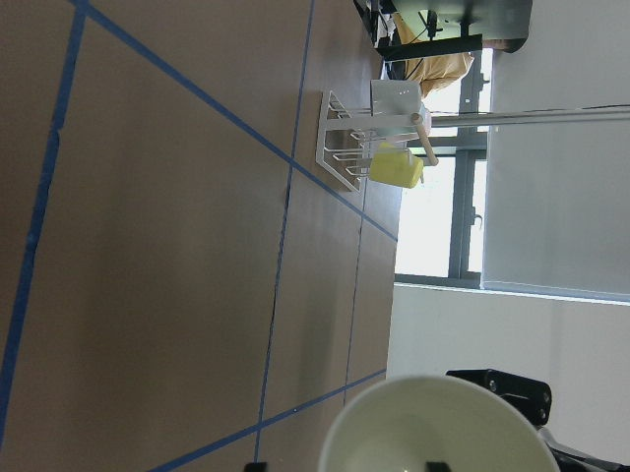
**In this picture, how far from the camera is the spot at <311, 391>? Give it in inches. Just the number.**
33.2

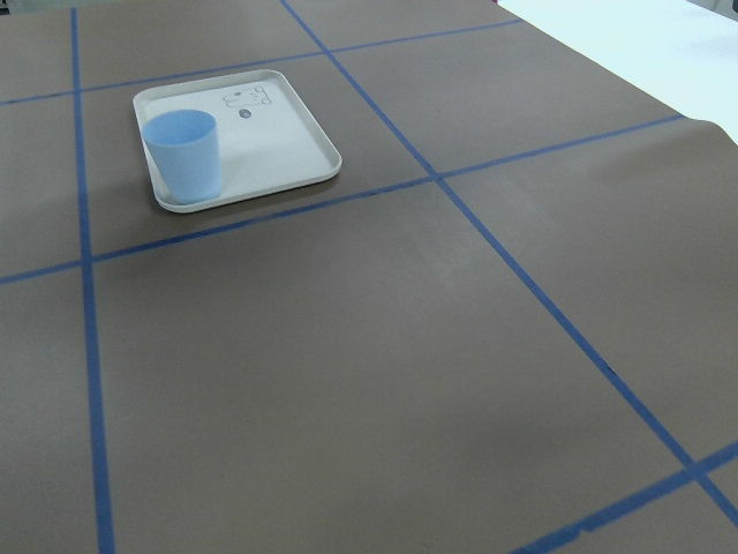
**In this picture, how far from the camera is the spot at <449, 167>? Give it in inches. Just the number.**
26.1

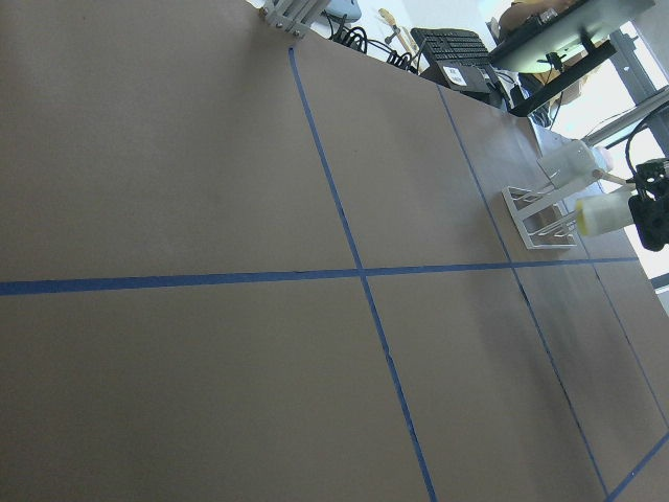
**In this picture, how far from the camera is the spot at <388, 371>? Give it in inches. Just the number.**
21.8

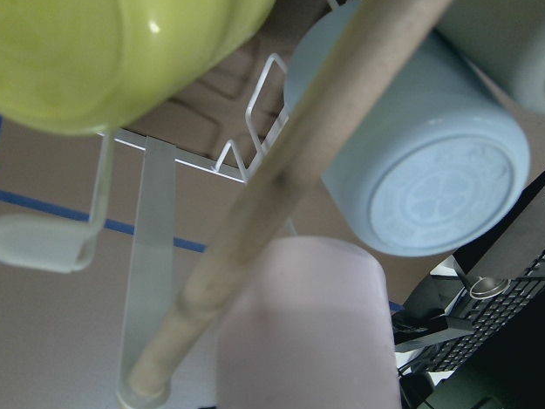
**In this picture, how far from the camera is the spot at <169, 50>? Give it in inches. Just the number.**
3.1

